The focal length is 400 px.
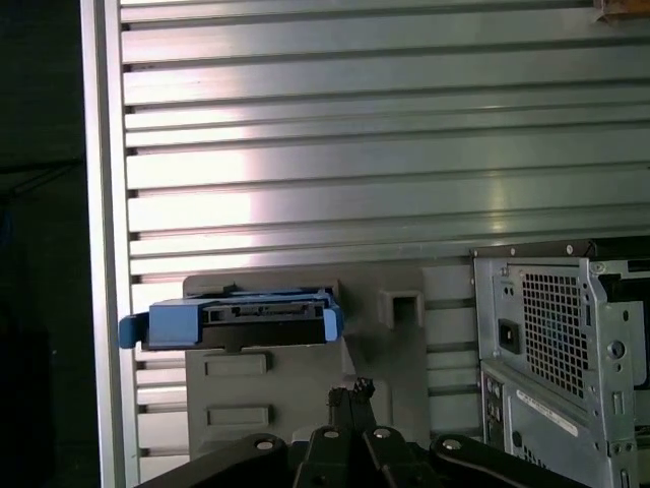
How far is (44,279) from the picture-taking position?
1186 millimetres

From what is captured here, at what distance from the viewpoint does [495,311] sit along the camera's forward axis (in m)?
0.353

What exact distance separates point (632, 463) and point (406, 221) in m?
0.233

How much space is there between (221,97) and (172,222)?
0.126 m

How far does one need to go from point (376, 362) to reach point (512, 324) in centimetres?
11.9

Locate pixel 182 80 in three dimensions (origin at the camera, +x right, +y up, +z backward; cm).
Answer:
(-13.4, 15.8, -37.5)

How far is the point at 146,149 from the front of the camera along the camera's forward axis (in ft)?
1.233

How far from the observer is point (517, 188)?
1.230 ft

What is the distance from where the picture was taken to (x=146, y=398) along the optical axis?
366mm

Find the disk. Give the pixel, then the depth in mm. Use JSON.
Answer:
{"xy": [240, 318], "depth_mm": 216}

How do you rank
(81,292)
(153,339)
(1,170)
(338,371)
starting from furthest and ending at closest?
(81,292) → (1,170) → (338,371) → (153,339)

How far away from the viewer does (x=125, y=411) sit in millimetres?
366

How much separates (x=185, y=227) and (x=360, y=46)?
0.773ft

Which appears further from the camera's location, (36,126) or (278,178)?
(36,126)

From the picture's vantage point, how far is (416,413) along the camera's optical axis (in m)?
0.361

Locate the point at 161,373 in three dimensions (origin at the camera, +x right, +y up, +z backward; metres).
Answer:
(-0.150, -0.115, -0.367)

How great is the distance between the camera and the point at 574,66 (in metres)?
0.377

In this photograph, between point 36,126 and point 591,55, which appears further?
point 36,126
